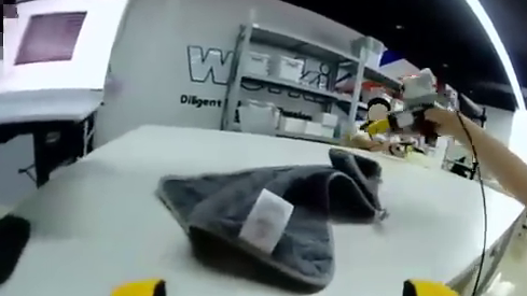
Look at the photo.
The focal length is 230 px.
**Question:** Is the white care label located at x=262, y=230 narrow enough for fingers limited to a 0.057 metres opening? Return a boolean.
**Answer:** True

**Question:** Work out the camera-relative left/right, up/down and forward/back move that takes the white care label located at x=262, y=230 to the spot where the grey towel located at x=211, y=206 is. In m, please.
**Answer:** Left by 0.057 metres, up by 0.015 metres, forward by 0.036 metres.

